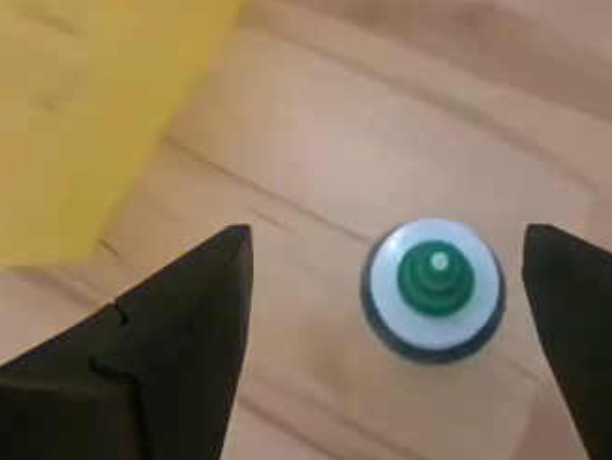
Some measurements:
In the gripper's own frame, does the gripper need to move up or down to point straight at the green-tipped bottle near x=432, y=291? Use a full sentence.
In the gripper frame, the vertical direction toward the green-tipped bottle near x=432, y=291 is down.

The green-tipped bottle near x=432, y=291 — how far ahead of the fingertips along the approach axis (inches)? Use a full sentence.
The remaining forward travel before the fingers are even with the green-tipped bottle near x=432, y=291 is 3.0 inches.

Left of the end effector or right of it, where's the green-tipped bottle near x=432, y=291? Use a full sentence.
Relative to the gripper, the green-tipped bottle near x=432, y=291 is on the right.

